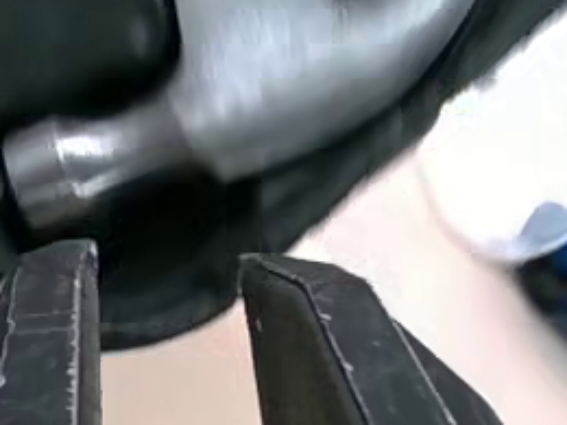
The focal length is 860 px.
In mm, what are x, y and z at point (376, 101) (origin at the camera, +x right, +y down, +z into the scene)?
(14, -17, 142)

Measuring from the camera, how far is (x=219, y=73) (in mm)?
132

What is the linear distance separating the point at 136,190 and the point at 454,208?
34.0 cm

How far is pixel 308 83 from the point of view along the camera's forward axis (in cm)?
13.5

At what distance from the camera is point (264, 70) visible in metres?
0.13

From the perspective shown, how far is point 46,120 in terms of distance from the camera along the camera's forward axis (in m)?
0.14

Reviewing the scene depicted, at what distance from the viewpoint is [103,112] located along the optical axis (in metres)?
0.14

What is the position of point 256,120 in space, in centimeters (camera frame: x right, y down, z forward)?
(-0.5, -1.4, 13.4)

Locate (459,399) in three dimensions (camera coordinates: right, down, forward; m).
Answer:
(0.015, 0.016, 0.077)

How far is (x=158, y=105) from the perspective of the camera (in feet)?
0.44

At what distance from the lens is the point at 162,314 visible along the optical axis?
14.4 cm

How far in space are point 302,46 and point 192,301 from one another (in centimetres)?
4.5

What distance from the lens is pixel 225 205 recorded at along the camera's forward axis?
0.14m

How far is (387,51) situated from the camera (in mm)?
138
